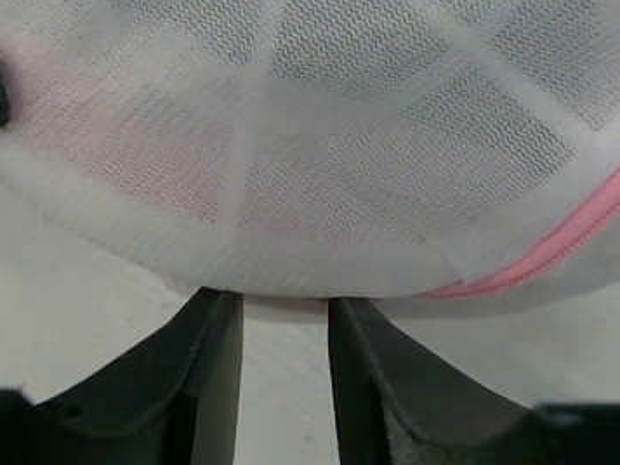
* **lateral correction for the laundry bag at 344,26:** 0.010m to the right.
